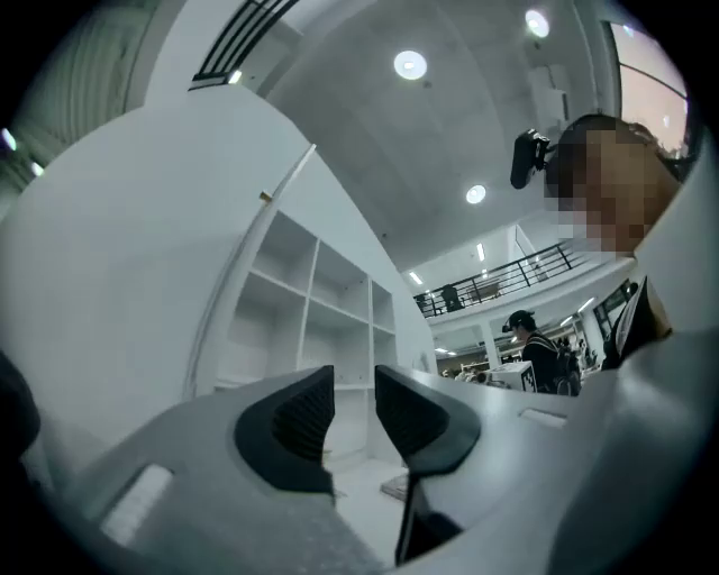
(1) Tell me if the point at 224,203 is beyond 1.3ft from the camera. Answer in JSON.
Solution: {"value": true}
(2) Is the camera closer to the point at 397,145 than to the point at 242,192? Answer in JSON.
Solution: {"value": false}
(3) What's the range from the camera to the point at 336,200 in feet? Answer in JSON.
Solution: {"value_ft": 5.3}
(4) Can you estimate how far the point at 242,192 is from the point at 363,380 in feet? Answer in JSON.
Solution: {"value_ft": 3.9}
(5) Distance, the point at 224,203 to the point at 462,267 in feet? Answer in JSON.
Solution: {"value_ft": 22.6}
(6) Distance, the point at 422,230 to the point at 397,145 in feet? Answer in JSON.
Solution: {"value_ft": 9.2}
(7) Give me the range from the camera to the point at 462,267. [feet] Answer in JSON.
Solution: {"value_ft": 18.9}
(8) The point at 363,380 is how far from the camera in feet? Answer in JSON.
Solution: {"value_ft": 2.5}
